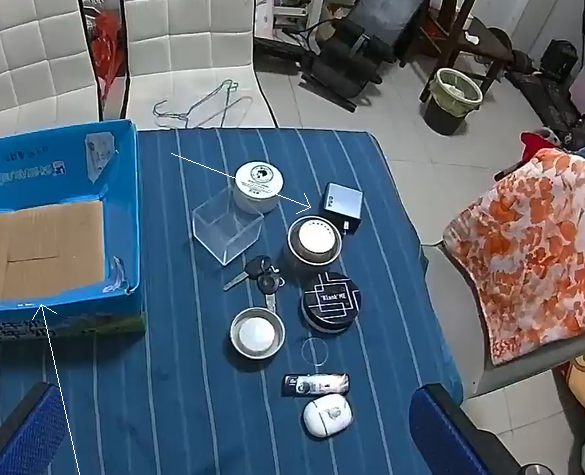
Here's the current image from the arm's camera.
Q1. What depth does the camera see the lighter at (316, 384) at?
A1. 449 millimetres.

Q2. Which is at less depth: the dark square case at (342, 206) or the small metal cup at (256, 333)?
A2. The small metal cup.

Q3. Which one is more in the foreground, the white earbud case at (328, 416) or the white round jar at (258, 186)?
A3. The white earbud case.

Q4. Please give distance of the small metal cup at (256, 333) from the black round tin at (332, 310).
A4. 95 millimetres.

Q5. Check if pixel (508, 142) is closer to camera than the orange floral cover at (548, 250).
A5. No.

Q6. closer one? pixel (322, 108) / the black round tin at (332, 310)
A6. The black round tin at (332, 310).

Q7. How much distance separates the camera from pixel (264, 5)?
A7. 1813 millimetres.

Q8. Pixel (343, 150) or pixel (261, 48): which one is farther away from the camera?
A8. Pixel (261, 48).

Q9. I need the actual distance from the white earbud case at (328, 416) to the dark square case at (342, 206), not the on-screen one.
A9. 282 millimetres.

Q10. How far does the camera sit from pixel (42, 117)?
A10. 985 millimetres.

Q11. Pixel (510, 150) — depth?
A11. 1951 millimetres.

